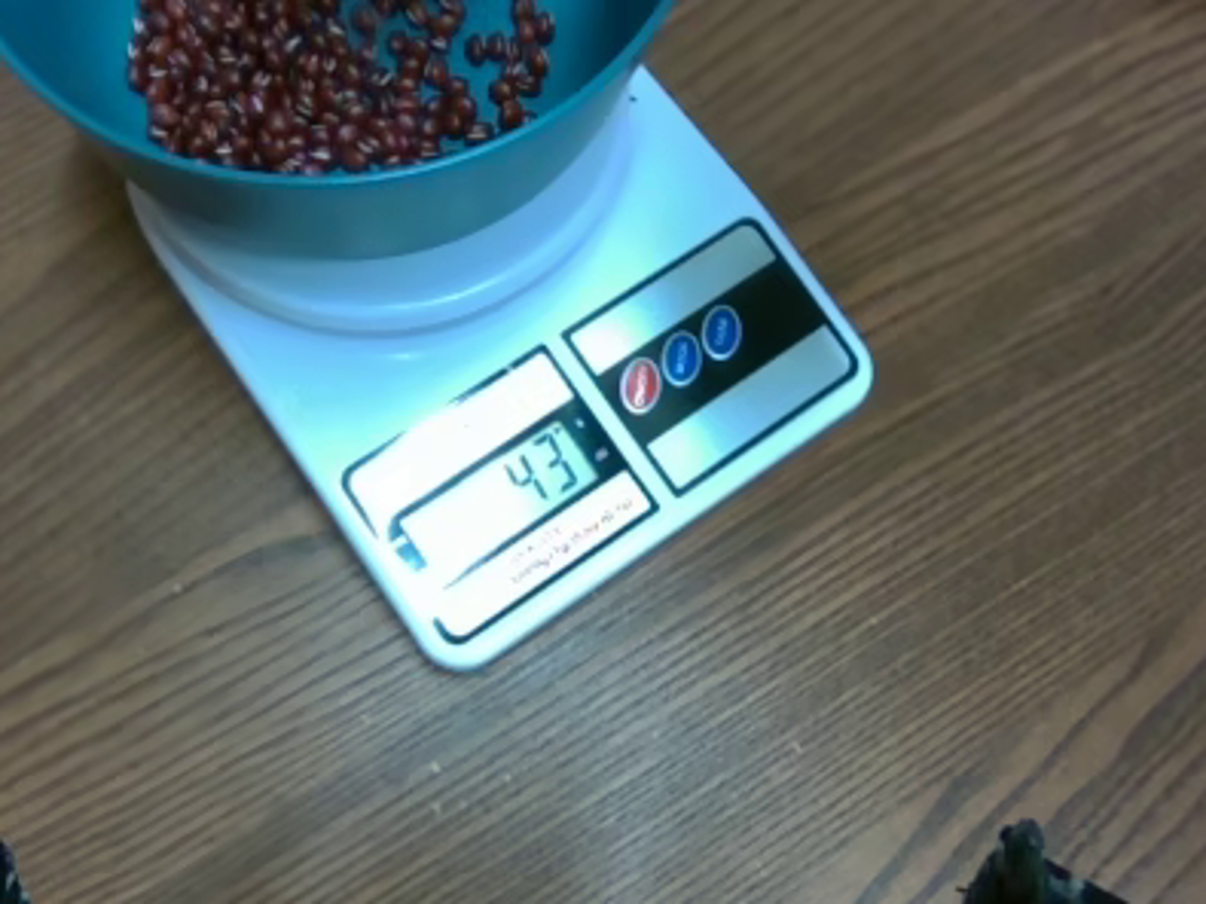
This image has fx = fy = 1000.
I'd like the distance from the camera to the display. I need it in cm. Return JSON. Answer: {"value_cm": 26.7}
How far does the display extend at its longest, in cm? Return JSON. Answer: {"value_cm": 5.2}
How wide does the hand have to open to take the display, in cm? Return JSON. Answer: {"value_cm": 2.1}
